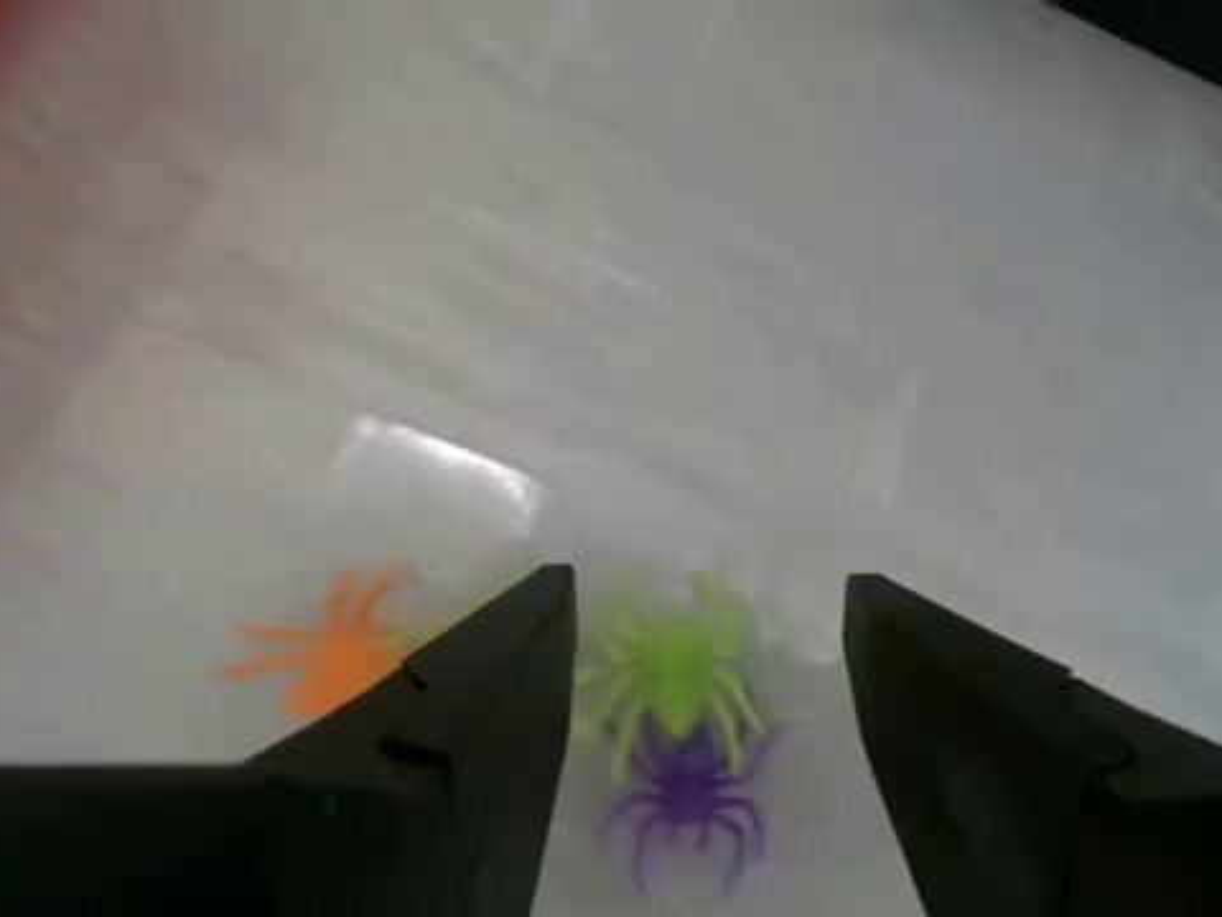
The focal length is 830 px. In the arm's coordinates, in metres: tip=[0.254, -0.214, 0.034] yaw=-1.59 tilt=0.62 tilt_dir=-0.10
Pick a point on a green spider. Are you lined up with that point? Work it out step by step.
Green spider: at (673, 650)
Where the gripper would land if it went straight down: (697, 617)
Gap right in the picture ≈ -0.004 m
Gap up in the picture ≈ -0.005 m
Picture right, in the arm's axes = (cos(yaw), sin(yaw)) = (cos(-1.59), sin(-1.59)) = (-0.019, -1.000)
Picture up, in the arm's axes = (-sin(yaw), cos(yaw)) = (1.000, -0.019)
Move = gap right × picture right + gap up × picture up = -0.004 × (-0.019, -1.000) + (-0.005) × (1.000, -0.019) = (-0.005, 0.004) m
Target = tip + move = (0.254, -0.214) + (-0.005, 0.004) = (0.249, -0.210) m
Distance to move = √((-0.005)² + 0.004²) = 0.006 m
Lined up (within 0.02 m)? 0.006 < 0.02, so yes
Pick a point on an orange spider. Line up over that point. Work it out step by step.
Orange spider: at (352, 658)
Where the gripper would land if it went straight down: (697, 617)
Gap right in the picture ≈ -0.057 m
Gap up in the picture ≈ -0.007 m
Picture right, in the arm's axes = (cos(yaw), sin(yaw)) = (cos(-1.59), sin(-1.59)) = (-0.019, -1.000)
Picture up, in the arm's axes = (-sin(yaw), cos(yaw)) = (1.000, -0.019)
Move = gap right × picture right + gap up × picture up = -0.057 × (-0.019, -1.000) + (-0.007) × (1.000, -0.019) = (-0.006, 0.057) m
Target = tip + move = (0.254, -0.214) + (-0.006, 0.057) = (0.248, -0.157) m
Distance to move = √((-0.006)² + 0.057²) = 0.057 m
Lined up to begin with (within 0.02 m)? 0.057 ≥ 0.02, so no
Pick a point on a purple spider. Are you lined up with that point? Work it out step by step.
Purple spider: at (686, 775)
Where the gripper would land if it went straight down: (697, 617)
Gap right in the picture ≈ -0.002 m
Gap up in the picture ≈ -0.026 m
Picture right, in the arm's axes = (cos(yaw), sin(yaw)) = (cos(-1.59), sin(-1.59)) = (-0.019, -1.000)
Picture up, in the arm's axes = (-sin(yaw), cos(yaw)) = (1.000, -0.019)
Move = gap right × picture right + gap up × picture up = -0.002 × (-0.019, -1.000) + (-0.026) × (1.000, -0.019) = (-0.026, 0.002) m
Target = tip + move = (0.254, -0.214) + (-0.026, 0.002) = (0.228, -0.212) m
Distance to move = √((-0.026)² + 0.002²) = 0.026 m
Lined up (within 0.02 m)? 0.026 ≥ 0.02, so no
